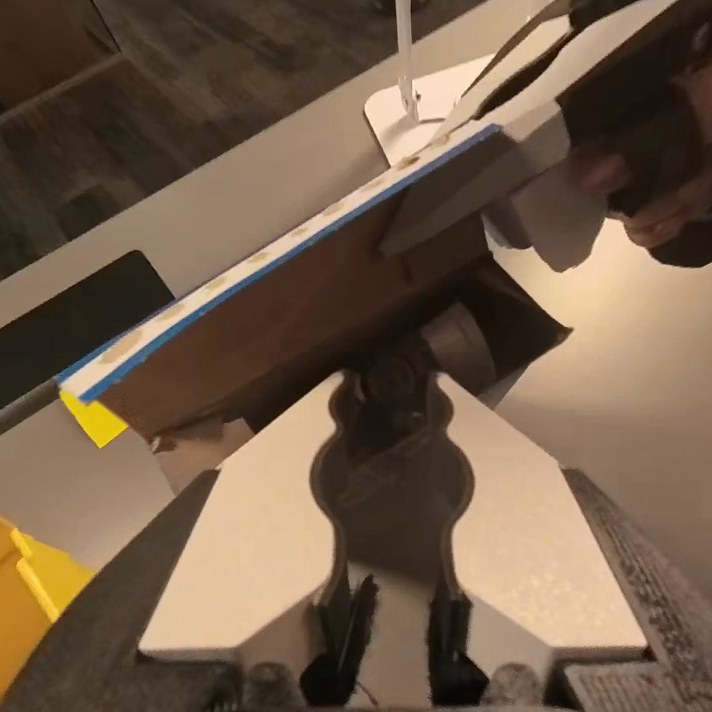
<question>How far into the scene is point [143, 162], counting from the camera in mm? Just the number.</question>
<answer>1907</answer>
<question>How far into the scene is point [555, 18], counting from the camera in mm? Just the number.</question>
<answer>181</answer>
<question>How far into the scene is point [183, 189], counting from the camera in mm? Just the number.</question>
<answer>537</answer>
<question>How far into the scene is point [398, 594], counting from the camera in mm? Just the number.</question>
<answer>259</answer>
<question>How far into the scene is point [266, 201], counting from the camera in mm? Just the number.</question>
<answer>499</answer>
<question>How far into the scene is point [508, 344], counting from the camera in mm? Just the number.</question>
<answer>171</answer>
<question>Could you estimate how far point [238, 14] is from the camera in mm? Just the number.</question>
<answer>2443</answer>
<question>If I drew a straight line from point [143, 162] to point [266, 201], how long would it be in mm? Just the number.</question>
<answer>1639</answer>
